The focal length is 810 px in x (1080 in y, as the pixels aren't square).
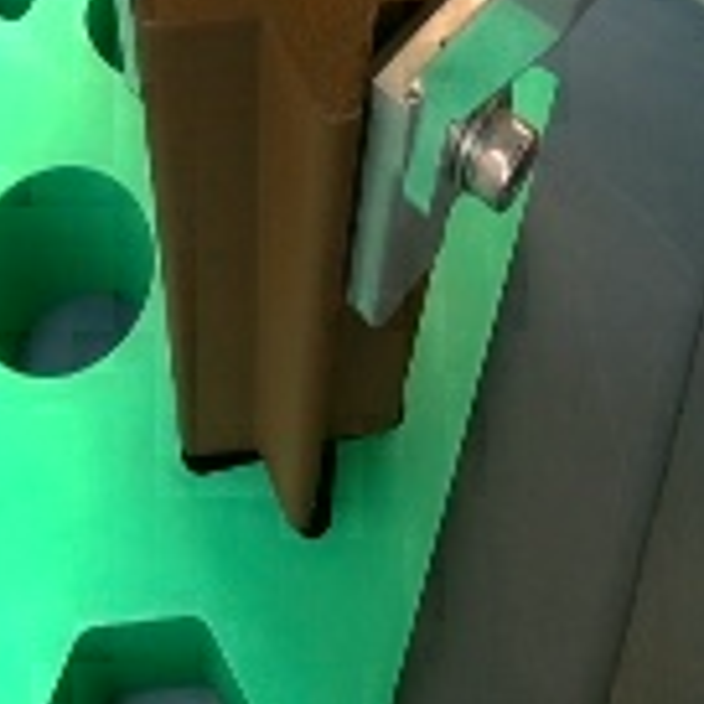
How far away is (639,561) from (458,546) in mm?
53

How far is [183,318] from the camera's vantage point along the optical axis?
15.2cm

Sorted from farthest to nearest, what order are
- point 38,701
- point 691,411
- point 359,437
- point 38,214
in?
point 691,411 > point 38,214 > point 359,437 > point 38,701

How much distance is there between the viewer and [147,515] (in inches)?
7.38

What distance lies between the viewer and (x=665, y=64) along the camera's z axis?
33.8 cm

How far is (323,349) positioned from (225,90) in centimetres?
3.8

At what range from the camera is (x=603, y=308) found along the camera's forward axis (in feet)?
0.949

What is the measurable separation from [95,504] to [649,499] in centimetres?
16.9

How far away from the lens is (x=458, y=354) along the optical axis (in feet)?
0.703

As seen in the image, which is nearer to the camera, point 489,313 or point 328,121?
point 328,121

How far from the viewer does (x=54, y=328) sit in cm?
25.5

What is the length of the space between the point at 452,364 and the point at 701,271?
129 mm

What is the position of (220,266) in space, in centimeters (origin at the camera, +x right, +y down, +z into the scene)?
(-2.4, -1.2, 14.5)

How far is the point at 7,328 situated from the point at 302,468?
125 millimetres

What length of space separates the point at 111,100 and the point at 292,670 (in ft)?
0.451

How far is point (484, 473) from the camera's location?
25.9 centimetres

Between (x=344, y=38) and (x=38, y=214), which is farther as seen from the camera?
(x=38, y=214)

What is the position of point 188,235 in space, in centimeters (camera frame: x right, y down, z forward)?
(-2.9, -1.5, 13.9)

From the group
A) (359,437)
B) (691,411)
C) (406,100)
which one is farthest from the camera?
(691,411)

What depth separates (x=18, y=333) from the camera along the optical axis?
247mm

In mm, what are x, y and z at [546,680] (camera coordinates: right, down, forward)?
(53, 69, 237)

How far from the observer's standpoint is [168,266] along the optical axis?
144 mm

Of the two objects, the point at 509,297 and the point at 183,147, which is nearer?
the point at 183,147
